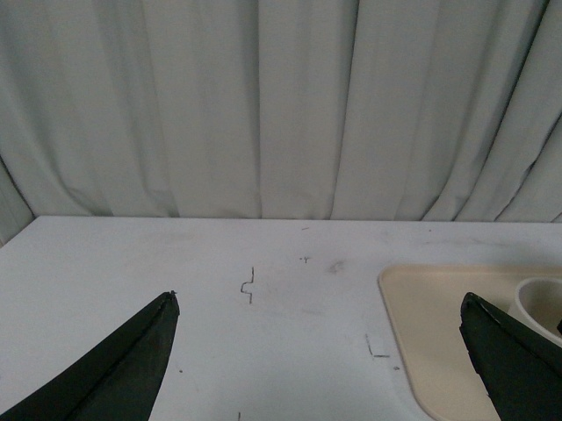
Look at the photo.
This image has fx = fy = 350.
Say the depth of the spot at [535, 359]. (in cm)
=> 7.4 cm.
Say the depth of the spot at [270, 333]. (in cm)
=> 39.9 cm.
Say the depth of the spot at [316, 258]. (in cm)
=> 51.7 cm.
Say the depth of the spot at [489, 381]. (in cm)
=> 8.8 cm.
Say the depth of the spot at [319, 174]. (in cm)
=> 53.4 cm.
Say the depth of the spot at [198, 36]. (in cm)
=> 42.1 cm.
